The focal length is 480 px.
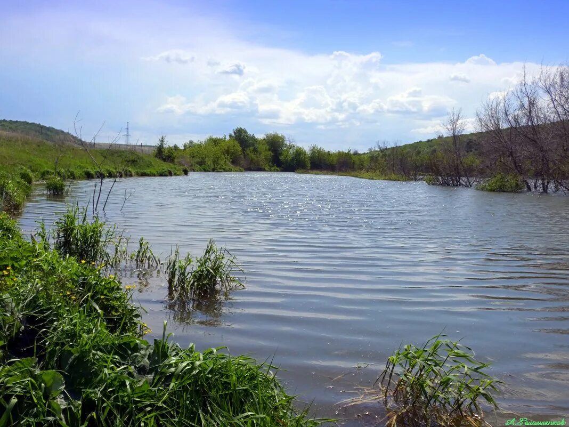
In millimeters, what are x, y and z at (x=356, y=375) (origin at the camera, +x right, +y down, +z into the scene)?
(629, 1407, 4219)

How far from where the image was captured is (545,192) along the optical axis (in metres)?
30.3

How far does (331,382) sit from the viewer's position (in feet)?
13.3

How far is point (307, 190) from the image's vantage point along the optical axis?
3362cm

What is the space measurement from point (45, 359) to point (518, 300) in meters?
5.82

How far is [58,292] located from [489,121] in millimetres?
35969

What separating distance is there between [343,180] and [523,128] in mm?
23959

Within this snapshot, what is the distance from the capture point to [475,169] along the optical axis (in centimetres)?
3997

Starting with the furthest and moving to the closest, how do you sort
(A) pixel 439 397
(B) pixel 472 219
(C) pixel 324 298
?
(B) pixel 472 219
(C) pixel 324 298
(A) pixel 439 397

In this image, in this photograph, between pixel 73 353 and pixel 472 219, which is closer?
pixel 73 353

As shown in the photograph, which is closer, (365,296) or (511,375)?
(511,375)

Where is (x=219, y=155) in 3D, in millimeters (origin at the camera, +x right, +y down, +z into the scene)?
(-9919, -8745, 73562)

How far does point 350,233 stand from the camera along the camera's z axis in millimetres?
12375

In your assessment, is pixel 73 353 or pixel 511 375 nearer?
pixel 73 353

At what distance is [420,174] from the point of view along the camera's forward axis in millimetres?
53469

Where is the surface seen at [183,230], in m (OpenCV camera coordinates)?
(-2.53, 0.43, 12.11)

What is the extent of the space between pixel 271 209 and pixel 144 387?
1553cm

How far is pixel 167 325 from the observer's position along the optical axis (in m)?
5.30

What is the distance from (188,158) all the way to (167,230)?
58689 millimetres

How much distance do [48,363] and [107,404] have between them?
22.9 inches

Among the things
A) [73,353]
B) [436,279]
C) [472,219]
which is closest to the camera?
[73,353]

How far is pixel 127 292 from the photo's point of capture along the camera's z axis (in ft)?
14.5

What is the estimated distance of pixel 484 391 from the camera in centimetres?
373
